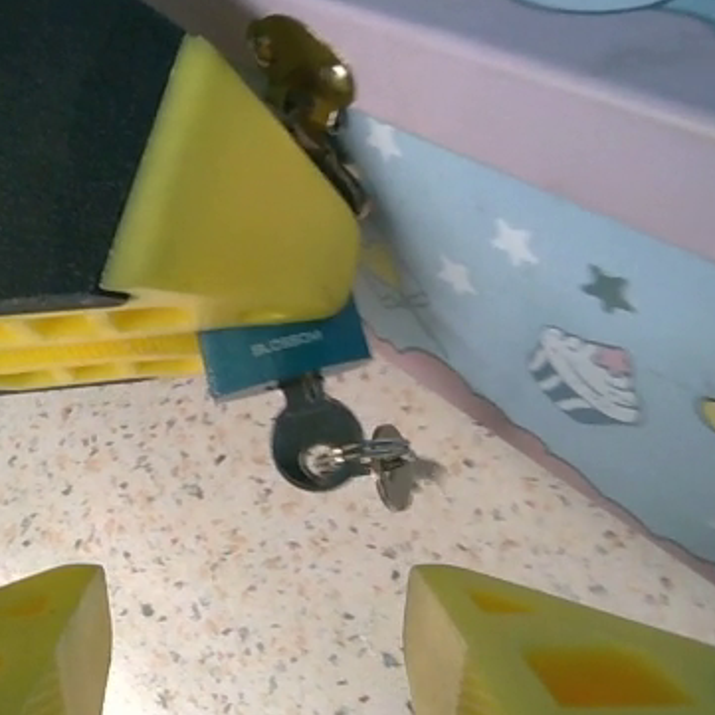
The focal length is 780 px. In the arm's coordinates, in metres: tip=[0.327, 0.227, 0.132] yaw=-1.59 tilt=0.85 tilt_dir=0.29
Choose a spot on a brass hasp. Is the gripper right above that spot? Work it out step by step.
Brass hasp: at (302, 66)
Spot straight below the gripper: (409, 593)
Gap right in the picture ≈ 0.009 m (measured parallel to the ground, though from here the point appears left of the landing spot)
Gap up in the picture ≈ 0.075 m
Picture right, in the arm's axes = (cos(yaw), sin(yaw)) = (cos(-1.59), sin(-1.59)) = (-0.019, -1.000)
Picture up, in the arm's axes = (-sin(yaw), cos(yaw)) = (1.000, -0.019)
Move = gap right · picture right + gap up · picture up = 0.009 · (-0.019, -1.000) + 0.075 · (1.000, -0.019) = (0.075, -0.010) m
Goal = tip + move = (0.327, 0.227) + (0.075, -0.010) = (0.402, 0.217) m
Length of the move = √(0.075² + (-0.010)²) = 0.076 m
Lined up (within 0.02 m)? 0.076 ≥ 0.02, so no
